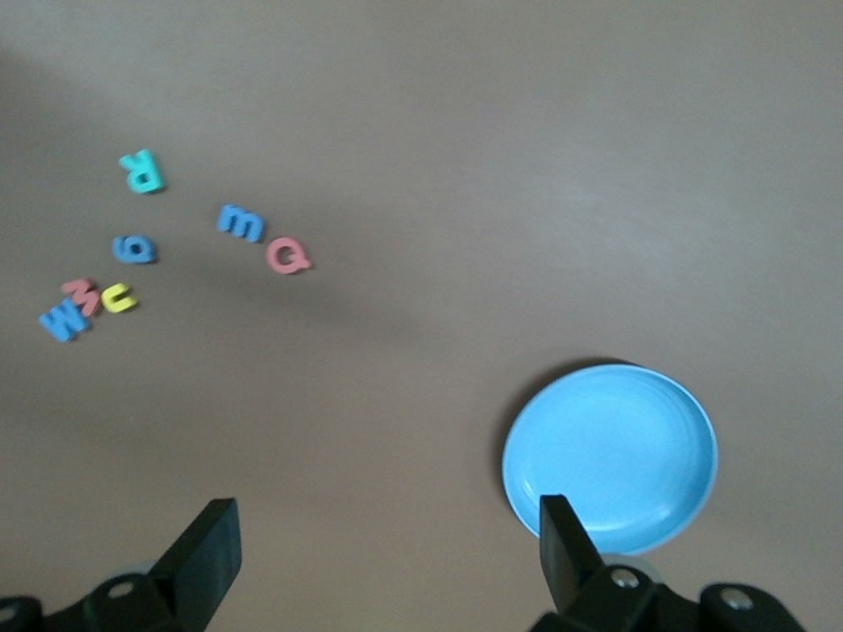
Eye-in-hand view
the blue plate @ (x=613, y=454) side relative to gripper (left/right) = right
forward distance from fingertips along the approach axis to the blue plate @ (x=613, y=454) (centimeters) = 31.2
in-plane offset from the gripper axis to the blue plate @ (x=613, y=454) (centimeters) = 19.5 right; 10.9 down
